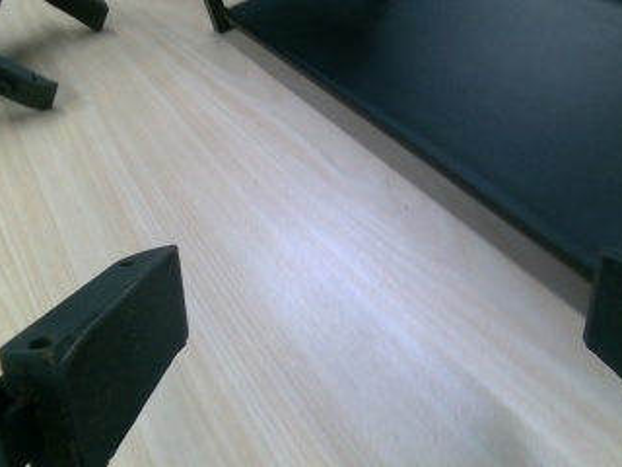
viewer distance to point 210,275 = 17.0 centimeters
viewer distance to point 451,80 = 21.7 centimeters
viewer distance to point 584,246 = 15.0 centimeters
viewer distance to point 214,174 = 20.5 centimeters
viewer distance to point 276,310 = 15.6 centimeters
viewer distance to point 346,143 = 20.6 centimeters
